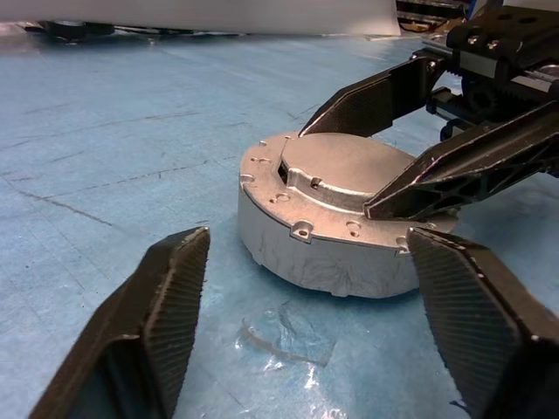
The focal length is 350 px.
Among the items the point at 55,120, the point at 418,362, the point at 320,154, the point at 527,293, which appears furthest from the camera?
the point at 55,120

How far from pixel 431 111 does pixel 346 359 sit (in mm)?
133

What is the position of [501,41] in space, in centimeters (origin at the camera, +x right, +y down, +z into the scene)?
(8.2, -6.3, 12.5)

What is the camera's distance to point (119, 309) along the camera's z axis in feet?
0.219

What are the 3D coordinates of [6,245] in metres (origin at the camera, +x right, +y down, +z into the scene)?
(-0.113, 0.014, 0.141)

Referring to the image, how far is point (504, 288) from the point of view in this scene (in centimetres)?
6.7

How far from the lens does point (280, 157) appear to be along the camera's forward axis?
0.152m

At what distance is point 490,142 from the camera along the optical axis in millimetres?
112

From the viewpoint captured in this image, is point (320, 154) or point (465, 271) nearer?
point (465, 271)

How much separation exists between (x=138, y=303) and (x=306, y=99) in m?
0.329

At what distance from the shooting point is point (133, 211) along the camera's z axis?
16.9 centimetres

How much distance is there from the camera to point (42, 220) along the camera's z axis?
156mm

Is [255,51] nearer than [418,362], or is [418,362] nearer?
[418,362]

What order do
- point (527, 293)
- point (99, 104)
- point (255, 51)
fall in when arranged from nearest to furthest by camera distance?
point (527, 293) → point (99, 104) → point (255, 51)

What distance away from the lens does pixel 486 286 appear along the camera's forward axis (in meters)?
0.068

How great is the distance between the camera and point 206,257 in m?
0.113

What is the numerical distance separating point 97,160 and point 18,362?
5.29 inches

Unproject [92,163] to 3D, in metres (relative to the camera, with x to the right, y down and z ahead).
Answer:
(-0.112, -0.029, 0.204)

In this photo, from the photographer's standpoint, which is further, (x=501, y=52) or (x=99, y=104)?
(x=99, y=104)

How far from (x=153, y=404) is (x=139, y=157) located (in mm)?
178

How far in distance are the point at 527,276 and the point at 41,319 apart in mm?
205

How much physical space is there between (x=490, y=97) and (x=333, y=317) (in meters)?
0.113

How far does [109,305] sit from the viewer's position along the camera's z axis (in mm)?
68
